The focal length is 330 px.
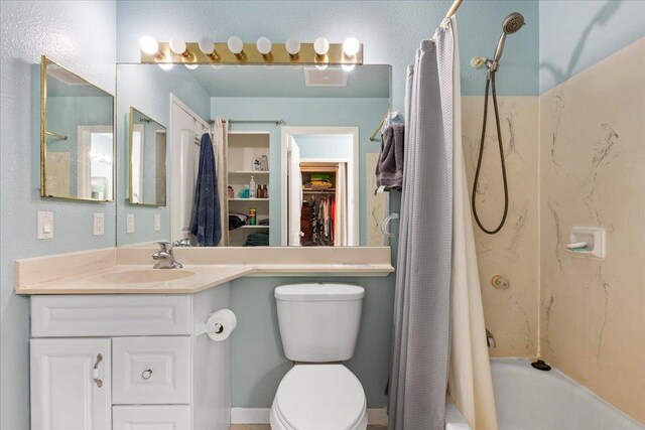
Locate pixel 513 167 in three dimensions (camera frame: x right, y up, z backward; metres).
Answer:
(1.00, 0.25, -1.75)

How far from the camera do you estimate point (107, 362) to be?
1223 mm

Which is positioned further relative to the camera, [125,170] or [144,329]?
[125,170]

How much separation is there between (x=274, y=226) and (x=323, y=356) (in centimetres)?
71

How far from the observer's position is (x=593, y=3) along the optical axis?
1381 millimetres

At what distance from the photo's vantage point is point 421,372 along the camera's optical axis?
1.33 metres

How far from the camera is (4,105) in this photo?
116cm

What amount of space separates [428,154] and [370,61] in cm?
73

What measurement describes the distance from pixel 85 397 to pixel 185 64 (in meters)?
1.59

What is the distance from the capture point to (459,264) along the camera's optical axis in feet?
4.23

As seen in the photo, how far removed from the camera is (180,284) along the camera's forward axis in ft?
4.23

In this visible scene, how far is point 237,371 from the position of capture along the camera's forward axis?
1818mm

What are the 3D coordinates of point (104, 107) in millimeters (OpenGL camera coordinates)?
(-1086, 537, -1653)

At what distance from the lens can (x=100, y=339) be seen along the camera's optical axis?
48.3 inches

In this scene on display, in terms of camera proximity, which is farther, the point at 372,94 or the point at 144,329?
the point at 372,94

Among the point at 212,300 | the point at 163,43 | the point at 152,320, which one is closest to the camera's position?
the point at 152,320

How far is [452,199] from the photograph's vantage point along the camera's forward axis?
1.29 metres

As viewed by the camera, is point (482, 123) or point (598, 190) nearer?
point (598, 190)

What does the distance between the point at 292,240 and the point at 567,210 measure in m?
1.32

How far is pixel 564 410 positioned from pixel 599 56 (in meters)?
1.50

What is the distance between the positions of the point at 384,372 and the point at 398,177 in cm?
105

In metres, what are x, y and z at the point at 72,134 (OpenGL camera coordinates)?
(-1.09, 0.35, -1.44)

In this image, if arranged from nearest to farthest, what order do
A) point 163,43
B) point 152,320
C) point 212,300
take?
point 152,320 < point 212,300 < point 163,43
